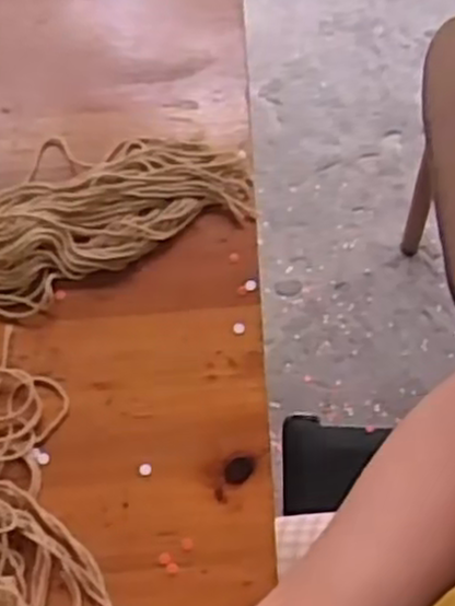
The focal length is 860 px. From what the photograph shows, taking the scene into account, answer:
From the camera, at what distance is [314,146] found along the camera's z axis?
4.318 feet

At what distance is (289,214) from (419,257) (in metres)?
0.194

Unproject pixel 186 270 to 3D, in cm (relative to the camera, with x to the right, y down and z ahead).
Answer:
(-2.0, -1.5, 42.6)

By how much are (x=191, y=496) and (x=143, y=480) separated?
0.075 ft

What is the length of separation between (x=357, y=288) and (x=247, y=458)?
0.845 meters

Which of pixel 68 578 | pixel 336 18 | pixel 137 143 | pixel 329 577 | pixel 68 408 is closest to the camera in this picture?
pixel 329 577

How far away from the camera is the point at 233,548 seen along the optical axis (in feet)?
1.189

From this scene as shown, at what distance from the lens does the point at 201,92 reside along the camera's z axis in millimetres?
484

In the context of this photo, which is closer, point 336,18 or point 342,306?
point 342,306

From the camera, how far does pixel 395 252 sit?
122.1 cm

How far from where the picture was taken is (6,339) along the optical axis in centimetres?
41.1

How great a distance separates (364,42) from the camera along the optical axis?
140.6 cm

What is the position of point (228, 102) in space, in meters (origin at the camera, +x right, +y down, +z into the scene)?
(0.000, -0.106, 0.477)

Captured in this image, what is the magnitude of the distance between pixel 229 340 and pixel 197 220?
0.221 feet

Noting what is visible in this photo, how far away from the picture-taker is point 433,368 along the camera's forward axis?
1.146 meters

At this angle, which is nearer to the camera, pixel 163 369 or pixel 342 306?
pixel 163 369

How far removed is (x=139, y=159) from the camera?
17.40 inches

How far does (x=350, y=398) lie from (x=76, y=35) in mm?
724

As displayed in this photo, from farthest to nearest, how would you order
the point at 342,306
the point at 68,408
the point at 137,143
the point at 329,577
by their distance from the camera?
the point at 342,306
the point at 137,143
the point at 68,408
the point at 329,577

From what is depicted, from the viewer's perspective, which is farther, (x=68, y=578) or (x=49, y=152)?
(x=49, y=152)

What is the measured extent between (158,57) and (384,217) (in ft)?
2.656

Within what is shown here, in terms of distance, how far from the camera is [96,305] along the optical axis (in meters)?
0.419

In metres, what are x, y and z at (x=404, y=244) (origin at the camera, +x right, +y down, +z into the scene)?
(0.247, -0.080, 1.216)
